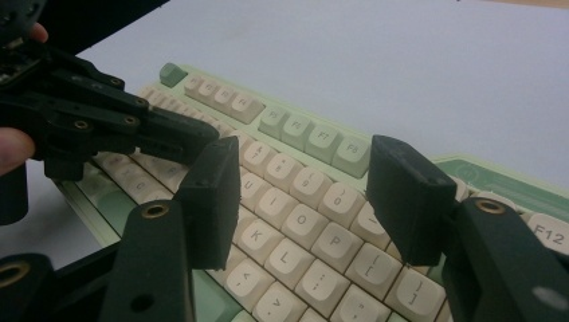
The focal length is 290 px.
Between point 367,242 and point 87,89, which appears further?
point 87,89

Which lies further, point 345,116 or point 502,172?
point 345,116

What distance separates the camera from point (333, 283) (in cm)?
12.1

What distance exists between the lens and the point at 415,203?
0.247 ft

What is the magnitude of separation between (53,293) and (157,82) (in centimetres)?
23.2

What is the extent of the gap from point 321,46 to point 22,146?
25.1 centimetres

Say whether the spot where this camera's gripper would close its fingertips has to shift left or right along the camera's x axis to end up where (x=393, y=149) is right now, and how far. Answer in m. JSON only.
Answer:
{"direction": "right", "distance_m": 0.026}

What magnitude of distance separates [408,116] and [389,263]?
0.421 feet

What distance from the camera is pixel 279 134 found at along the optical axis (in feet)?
0.592

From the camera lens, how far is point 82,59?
0.563 ft

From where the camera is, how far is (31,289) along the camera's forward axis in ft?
0.172

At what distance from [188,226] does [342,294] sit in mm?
75

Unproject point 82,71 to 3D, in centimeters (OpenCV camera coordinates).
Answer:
(-11.7, -5.2, 16.9)

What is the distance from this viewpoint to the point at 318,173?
15.1 cm

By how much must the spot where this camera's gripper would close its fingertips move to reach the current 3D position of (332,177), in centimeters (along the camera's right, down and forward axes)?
(1.7, 0.2, 4.2)

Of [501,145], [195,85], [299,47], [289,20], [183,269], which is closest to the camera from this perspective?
[183,269]

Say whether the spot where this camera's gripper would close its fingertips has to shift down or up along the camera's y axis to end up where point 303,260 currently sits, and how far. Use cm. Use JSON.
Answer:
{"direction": "down", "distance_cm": 3.8}

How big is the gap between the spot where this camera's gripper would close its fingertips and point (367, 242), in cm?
4.6

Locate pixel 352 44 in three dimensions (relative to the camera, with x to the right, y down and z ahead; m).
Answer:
(0.067, -0.113, 0.284)

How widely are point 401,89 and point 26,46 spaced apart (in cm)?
24.4

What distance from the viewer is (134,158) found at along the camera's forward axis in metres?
0.198

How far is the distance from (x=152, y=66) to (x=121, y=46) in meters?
0.098

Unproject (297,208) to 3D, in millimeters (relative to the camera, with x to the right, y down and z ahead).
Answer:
(7, 24, 146)

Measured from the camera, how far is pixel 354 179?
0.503 feet

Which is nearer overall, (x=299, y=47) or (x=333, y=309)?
(x=333, y=309)

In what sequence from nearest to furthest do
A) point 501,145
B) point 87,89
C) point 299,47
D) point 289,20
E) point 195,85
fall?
point 87,89 → point 501,145 → point 195,85 → point 299,47 → point 289,20

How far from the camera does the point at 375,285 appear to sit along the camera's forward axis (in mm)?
118
